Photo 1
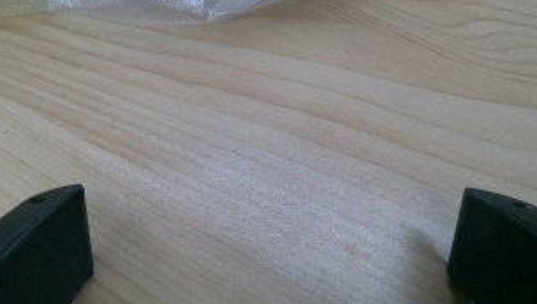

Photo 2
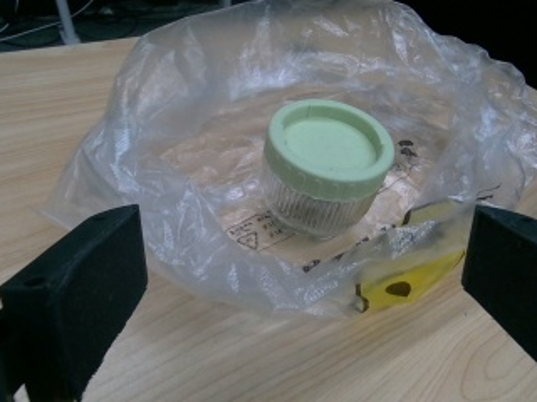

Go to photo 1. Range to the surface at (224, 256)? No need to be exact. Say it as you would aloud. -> thirteen centimetres
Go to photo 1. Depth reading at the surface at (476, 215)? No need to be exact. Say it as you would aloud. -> nine centimetres
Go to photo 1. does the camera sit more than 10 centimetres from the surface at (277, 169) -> yes
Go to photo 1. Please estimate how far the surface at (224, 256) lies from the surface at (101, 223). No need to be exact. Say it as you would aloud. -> five centimetres
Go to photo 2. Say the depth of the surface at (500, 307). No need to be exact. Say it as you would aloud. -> eight centimetres
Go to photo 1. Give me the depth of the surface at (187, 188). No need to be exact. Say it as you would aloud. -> fourteen centimetres
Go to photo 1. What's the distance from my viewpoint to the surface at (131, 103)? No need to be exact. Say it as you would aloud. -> sixteen centimetres
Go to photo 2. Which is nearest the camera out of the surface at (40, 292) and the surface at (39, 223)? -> the surface at (40, 292)
